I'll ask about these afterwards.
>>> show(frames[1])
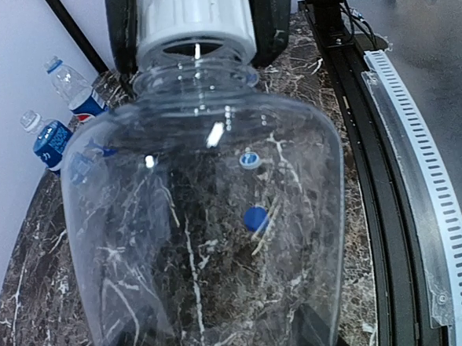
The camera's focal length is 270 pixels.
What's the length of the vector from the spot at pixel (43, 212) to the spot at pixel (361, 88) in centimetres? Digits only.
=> 68.2
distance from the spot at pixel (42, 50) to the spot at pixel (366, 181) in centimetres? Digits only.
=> 90.2
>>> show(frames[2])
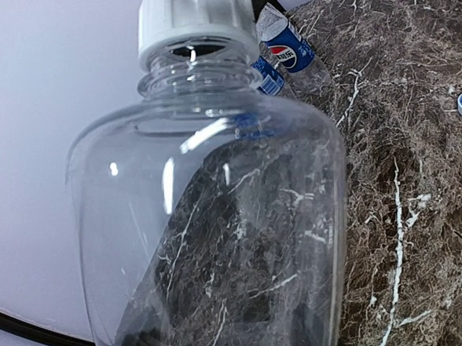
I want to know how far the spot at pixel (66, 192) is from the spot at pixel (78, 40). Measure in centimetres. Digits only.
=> 33.7
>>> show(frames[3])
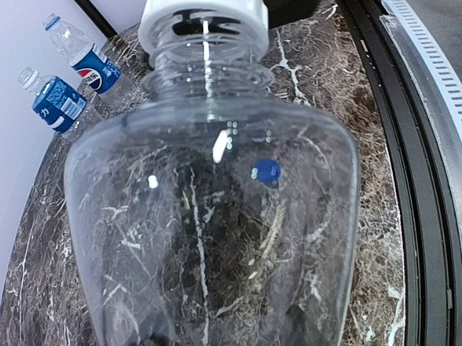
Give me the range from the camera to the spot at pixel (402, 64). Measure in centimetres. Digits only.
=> 28.6
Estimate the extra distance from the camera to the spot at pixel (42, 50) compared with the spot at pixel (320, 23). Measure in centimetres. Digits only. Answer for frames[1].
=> 12.4
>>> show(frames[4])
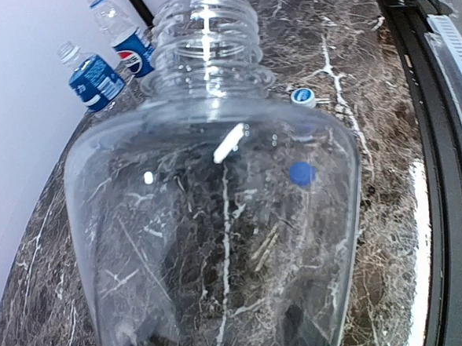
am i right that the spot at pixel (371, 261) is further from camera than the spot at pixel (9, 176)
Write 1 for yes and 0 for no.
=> 0
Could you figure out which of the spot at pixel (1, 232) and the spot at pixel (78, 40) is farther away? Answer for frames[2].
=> spot at pixel (78, 40)
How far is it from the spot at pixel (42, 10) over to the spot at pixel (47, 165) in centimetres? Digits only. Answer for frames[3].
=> 49.5
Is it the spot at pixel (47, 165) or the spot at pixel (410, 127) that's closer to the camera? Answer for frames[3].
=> spot at pixel (410, 127)
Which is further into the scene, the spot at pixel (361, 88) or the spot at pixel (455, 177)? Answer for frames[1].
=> spot at pixel (361, 88)
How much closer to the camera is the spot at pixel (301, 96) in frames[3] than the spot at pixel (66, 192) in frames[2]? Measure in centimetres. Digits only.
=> 17.3
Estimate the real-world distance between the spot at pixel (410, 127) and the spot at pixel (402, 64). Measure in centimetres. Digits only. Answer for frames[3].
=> 10.5
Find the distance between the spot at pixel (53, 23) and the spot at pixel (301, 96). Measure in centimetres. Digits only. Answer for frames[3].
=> 38.9
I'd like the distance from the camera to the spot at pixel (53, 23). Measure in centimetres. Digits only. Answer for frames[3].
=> 31.1
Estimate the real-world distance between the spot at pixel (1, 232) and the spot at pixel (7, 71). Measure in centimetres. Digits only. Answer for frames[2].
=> 33.8
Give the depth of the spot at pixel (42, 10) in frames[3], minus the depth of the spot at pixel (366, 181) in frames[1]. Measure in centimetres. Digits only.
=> 25.8
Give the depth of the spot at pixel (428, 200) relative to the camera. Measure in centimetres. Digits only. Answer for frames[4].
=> 21.4
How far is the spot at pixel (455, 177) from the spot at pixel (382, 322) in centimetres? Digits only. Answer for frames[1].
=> 20.4
